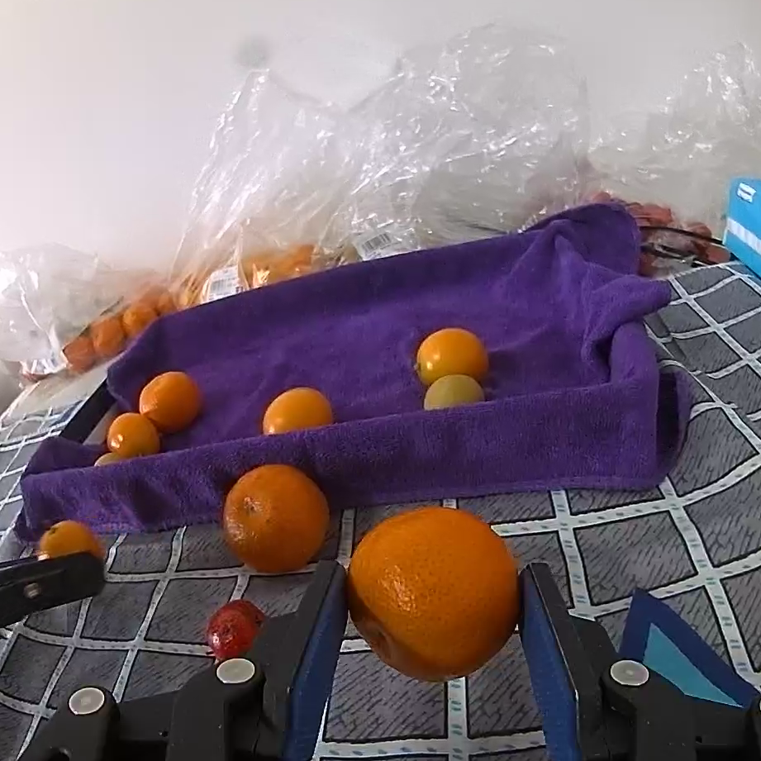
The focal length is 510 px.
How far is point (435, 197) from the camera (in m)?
0.355
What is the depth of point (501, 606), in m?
0.100
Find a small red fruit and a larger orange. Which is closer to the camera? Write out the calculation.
Small red fruit: at (232, 631), depth ≈ 15.0 cm
Larger orange: at (434, 582), depth ≈ 9.8 cm
Depths: 9.8 < 15.0
Answer: larger orange
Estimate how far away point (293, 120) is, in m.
0.377
